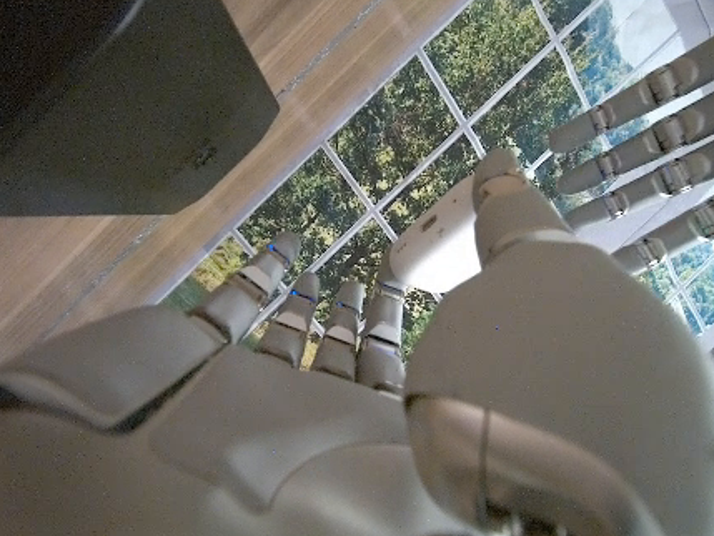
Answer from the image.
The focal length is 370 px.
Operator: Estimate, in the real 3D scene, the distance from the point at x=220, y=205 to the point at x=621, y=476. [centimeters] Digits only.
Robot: 49.7
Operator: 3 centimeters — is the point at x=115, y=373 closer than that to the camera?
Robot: No.
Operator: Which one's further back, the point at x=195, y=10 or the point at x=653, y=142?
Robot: point at x=653, y=142
